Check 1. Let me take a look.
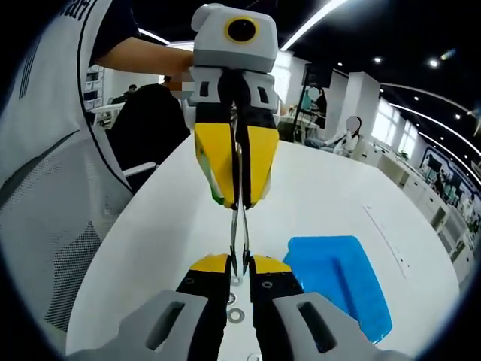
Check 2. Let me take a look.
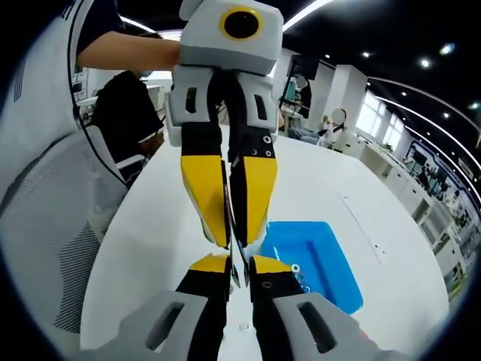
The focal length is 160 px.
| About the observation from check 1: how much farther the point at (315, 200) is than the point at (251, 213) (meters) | 0.068 |
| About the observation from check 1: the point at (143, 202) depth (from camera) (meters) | 0.256 |
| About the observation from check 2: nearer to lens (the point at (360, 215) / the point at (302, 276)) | point at (302, 276) |
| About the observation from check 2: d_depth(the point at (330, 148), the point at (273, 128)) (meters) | 1.895 |
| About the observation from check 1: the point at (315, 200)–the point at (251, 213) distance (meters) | 0.173 |
